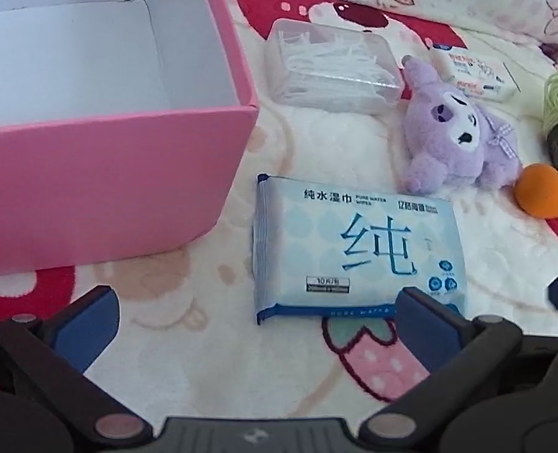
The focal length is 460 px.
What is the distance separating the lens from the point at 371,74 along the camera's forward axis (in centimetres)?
30.0

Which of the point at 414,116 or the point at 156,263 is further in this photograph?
the point at 414,116

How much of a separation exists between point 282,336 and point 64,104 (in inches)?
7.07

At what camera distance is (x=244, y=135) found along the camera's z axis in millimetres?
156

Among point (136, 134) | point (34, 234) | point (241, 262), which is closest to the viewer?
point (136, 134)

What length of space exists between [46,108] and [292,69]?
0.510ft

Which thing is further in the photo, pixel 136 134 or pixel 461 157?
pixel 461 157

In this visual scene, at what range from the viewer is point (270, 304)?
0.221 metres

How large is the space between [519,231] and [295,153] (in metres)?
0.174

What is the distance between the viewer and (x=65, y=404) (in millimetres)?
65

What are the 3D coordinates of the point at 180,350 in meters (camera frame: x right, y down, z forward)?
(-0.046, 0.060, 0.211)

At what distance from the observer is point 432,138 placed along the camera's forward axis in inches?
11.18

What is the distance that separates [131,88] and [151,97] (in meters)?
0.015

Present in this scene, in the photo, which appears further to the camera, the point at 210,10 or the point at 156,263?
the point at 156,263

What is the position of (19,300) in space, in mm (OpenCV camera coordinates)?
(-124, 38, 198)

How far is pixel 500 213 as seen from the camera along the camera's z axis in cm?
30.9

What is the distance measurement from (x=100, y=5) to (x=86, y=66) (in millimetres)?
68

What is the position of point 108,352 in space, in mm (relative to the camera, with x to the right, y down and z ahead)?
(-78, 60, 201)

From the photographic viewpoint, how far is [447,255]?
251mm

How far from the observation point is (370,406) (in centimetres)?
22.0

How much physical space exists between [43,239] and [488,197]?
0.288 m

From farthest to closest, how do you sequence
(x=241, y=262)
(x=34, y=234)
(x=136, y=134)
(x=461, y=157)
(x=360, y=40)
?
(x=360, y=40) → (x=461, y=157) → (x=241, y=262) → (x=34, y=234) → (x=136, y=134)

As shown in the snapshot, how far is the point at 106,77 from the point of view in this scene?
26.3 cm
